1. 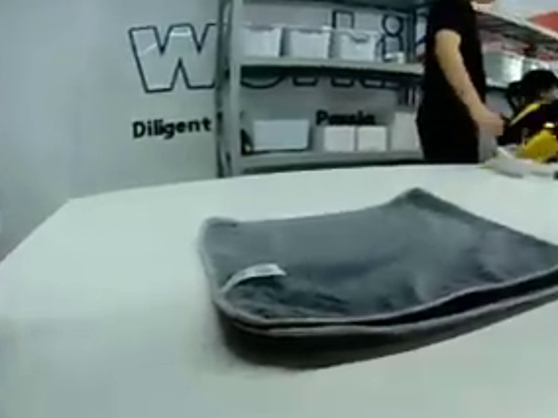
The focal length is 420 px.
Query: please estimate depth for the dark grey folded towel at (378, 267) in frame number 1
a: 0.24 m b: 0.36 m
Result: b
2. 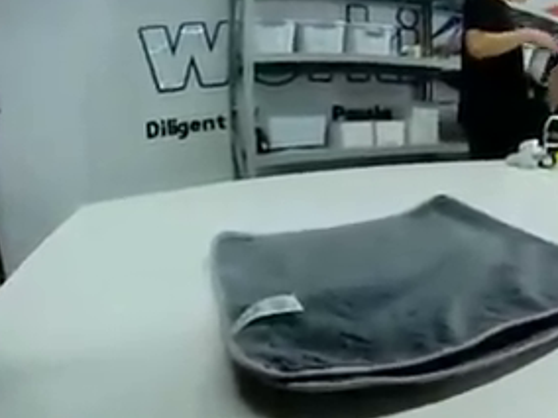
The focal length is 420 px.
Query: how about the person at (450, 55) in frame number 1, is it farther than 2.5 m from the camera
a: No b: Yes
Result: a
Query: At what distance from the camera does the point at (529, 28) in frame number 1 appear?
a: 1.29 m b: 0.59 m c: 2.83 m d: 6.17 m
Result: c
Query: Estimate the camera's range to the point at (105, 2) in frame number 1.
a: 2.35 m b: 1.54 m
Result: a
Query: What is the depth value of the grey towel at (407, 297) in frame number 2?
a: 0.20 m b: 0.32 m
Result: b
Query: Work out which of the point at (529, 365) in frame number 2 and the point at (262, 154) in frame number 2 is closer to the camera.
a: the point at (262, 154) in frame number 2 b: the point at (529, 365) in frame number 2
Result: b
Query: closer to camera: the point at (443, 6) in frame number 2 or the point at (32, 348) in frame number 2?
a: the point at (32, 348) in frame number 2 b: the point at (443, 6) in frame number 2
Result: a
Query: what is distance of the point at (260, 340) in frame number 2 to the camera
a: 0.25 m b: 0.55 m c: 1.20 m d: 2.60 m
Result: a
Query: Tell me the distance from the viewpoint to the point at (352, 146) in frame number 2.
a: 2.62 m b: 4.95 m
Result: a
